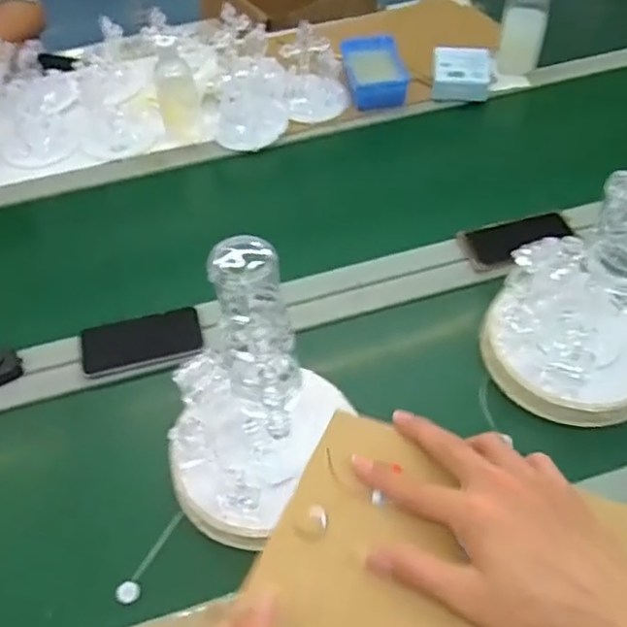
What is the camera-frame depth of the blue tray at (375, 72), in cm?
117.2
